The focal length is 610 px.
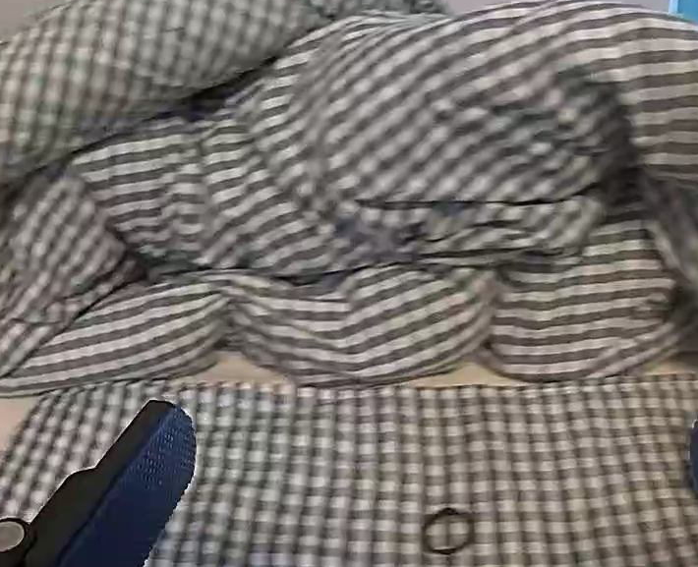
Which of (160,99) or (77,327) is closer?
(160,99)

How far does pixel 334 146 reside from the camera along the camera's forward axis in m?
0.474

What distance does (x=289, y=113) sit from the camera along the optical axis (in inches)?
20.63

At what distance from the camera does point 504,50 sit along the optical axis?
1.371 feet

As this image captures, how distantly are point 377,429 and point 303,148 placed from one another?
0.817 ft

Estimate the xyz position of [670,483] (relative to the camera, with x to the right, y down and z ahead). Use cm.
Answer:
(25.9, 17.3, 43.3)

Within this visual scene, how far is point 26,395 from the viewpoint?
0.564m

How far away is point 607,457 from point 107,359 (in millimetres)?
461

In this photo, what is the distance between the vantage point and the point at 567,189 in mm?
481

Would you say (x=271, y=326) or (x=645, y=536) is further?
(x=271, y=326)

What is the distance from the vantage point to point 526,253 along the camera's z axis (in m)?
0.542

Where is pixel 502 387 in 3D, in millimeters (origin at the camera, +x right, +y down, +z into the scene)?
(139, 98, 542)

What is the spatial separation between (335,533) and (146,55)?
1.338 ft

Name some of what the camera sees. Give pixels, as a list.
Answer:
- black hair tie (447,529)

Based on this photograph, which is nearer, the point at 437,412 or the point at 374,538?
the point at 374,538

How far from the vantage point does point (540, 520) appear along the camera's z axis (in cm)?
43.1

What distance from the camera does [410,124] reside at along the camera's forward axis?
45.5 centimetres

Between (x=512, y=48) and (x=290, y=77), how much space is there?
212mm
